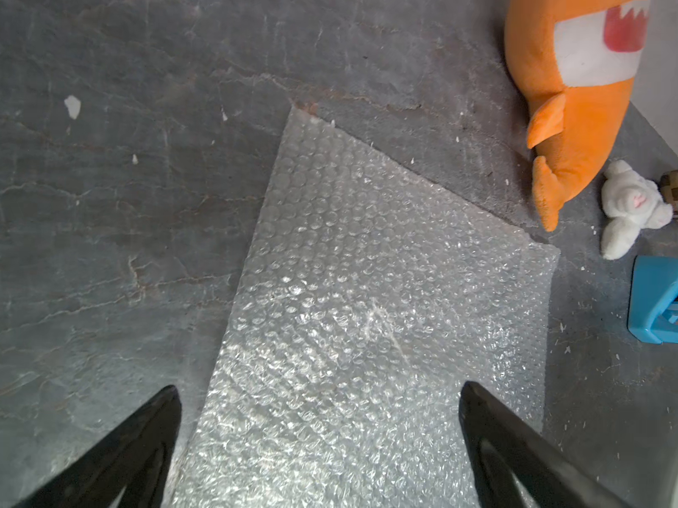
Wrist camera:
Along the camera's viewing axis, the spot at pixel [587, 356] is 33.6 centimeters out.
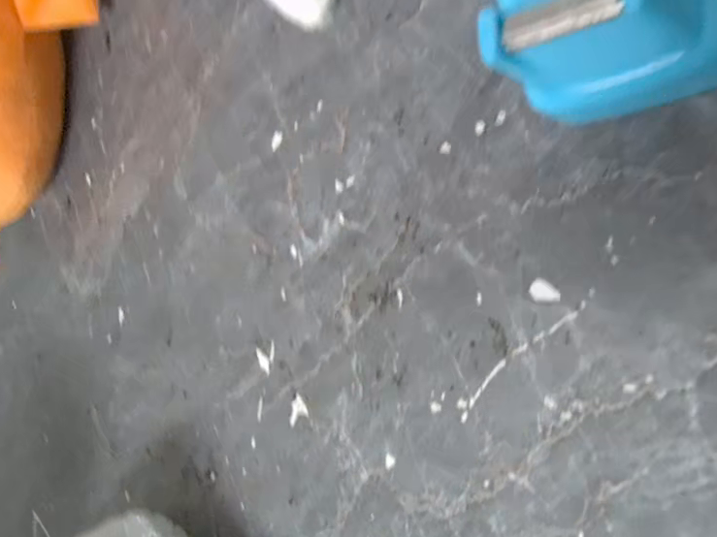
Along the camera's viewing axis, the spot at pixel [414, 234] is 20.1 centimeters out.
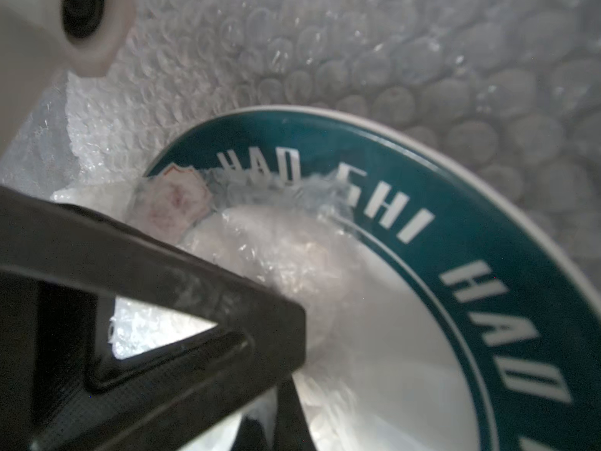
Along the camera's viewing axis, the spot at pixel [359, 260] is 8.6 centimeters out.
